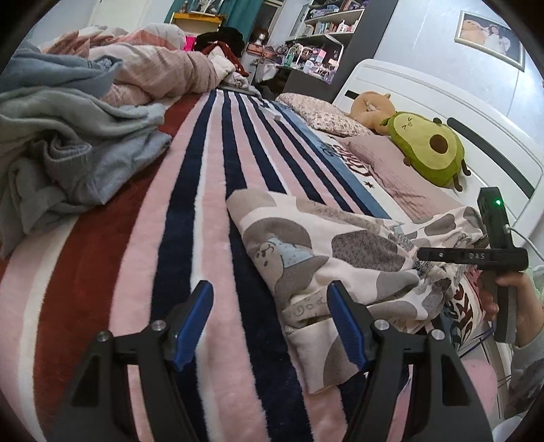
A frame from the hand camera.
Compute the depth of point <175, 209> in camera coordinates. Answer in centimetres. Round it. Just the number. 22
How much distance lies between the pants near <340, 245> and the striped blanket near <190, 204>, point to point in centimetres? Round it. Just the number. 17
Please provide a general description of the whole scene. The photo shows a bedroom viewed at a tilt, with a bed covered in striped fabric and a patterned grey and pale garment spread across it. Folded or heaped fabrics lie to the left, while pillows and plush toys rest near a white headboard. Dark gripper fingers extend in from the bottom edge, and a hand holds a dark device at the right.
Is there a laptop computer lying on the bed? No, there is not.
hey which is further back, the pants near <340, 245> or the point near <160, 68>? point near <160, 68>
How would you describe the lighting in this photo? The room is brightly and fairly evenly lit.
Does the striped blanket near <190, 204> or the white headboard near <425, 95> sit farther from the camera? white headboard
